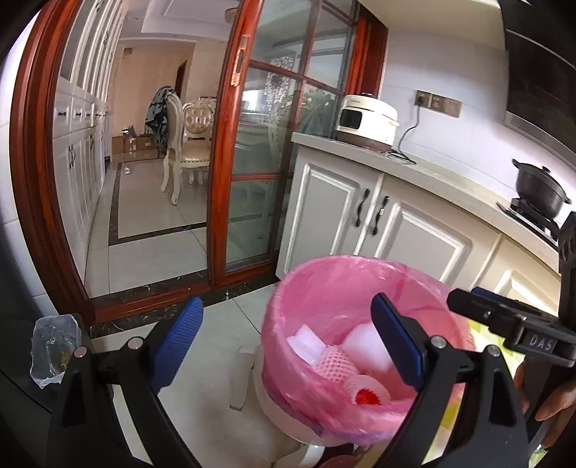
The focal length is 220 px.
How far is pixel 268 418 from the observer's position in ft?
1.883

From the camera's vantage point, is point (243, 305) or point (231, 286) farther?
point (231, 286)

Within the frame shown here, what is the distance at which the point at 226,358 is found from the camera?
77.5cm

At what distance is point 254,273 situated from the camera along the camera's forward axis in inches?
48.78

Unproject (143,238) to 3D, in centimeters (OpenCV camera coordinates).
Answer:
(-102.5, 3.1, 135.5)

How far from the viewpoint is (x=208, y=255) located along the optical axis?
1035 mm

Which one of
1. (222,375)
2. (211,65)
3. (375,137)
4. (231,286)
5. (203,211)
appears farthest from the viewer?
(211,65)

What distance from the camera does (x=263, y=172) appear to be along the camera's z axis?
100.7cm

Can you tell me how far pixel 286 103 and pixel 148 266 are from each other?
115.5cm

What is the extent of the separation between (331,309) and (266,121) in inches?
32.61

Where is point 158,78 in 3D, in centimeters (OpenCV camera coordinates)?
(-279.0, -336.9, 332.9)

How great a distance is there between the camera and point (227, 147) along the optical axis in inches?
30.65

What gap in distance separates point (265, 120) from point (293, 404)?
38.01 inches

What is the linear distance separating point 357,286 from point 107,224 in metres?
1.934

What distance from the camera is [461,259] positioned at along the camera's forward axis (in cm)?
45.0

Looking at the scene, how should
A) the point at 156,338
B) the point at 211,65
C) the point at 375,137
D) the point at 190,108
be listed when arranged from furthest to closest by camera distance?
the point at 211,65 → the point at 190,108 → the point at 375,137 → the point at 156,338

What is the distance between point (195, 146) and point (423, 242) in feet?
7.732

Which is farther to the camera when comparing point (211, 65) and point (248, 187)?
point (211, 65)

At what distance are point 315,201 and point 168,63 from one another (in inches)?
200.57

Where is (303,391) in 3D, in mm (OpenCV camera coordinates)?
(12, 116, 135)

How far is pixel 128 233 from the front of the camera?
1367 mm

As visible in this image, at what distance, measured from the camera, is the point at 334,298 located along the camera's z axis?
0.331 metres

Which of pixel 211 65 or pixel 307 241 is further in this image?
pixel 211 65
